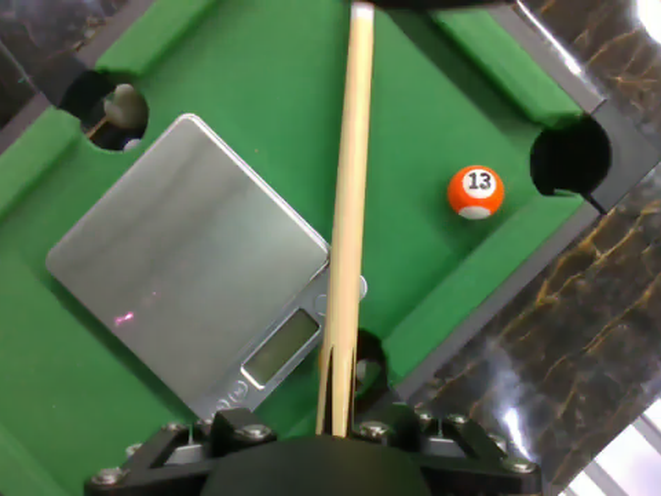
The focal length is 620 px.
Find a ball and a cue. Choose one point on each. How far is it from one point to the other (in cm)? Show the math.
Ball: at (475, 193), depth ≈ 28.9 cm
Cue: at (343, 291), depth ≈ 28.9 cm
Offset across the image ≈ 7.6 cm
Depth offset = 28.9 − 28.9 = 0.0 cm
Straight-line distance = √(offset across the image² + depth offset²) = √(7.6² + 0.0²) = 7.6 cm
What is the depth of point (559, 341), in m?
0.362
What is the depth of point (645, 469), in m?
0.363
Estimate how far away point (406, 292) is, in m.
0.311
